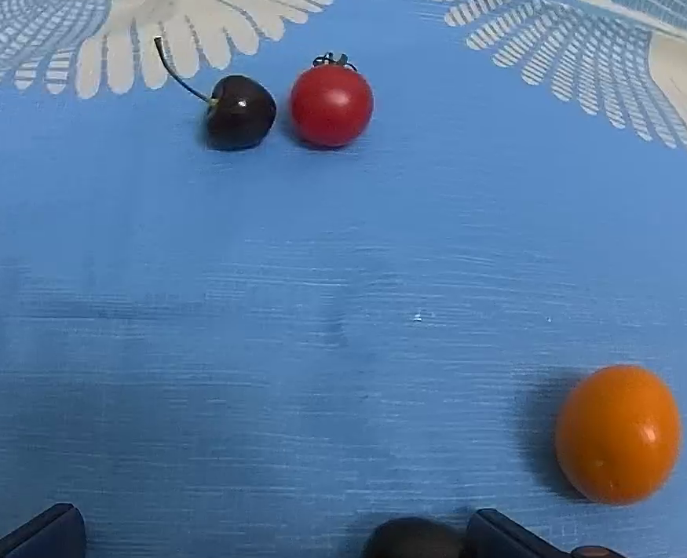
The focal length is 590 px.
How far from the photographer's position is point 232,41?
249 millimetres

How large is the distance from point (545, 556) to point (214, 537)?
0.273 ft

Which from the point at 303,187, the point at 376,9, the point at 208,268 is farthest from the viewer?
the point at 376,9

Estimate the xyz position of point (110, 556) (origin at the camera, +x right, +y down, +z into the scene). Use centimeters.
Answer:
(-6.0, 7.1, 12.9)

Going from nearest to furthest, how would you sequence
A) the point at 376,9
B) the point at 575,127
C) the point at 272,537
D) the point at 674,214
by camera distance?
the point at 272,537, the point at 674,214, the point at 575,127, the point at 376,9

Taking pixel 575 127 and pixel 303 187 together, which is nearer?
pixel 303 187

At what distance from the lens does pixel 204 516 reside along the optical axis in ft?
0.456

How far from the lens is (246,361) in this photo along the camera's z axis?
0.166 m

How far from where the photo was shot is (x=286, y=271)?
0.185m

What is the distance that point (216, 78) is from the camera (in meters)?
0.235

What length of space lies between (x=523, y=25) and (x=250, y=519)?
0.283 meters

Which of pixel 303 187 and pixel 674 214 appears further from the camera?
pixel 674 214

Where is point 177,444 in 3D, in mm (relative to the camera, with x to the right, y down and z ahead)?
(-45, 45, 149)

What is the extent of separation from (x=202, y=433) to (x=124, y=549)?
3.9 centimetres

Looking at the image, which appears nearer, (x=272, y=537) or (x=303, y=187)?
(x=272, y=537)

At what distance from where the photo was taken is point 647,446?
13.6cm

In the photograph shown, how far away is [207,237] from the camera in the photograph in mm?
190

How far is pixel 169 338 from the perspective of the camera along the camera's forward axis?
16.7 cm

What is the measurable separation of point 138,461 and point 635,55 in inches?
13.23

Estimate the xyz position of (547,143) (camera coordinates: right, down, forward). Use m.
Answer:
(0.088, -0.061, 0.238)

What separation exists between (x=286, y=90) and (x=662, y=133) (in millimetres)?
187

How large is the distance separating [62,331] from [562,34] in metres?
0.292

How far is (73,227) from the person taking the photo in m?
0.188
